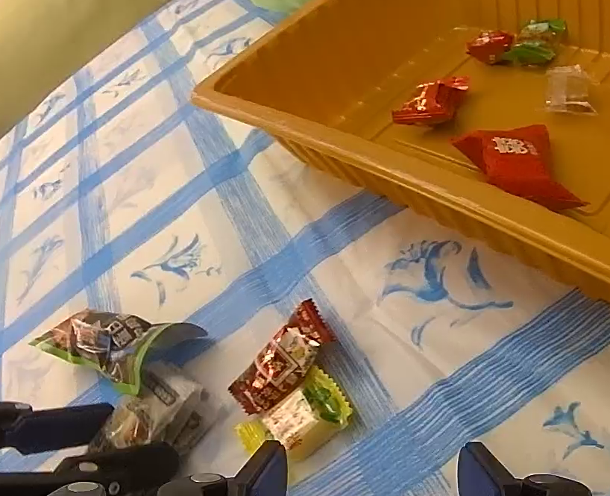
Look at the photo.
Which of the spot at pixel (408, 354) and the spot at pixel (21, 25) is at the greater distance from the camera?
spot at pixel (21, 25)
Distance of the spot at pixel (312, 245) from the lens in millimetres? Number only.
278
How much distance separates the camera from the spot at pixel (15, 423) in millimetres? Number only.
210
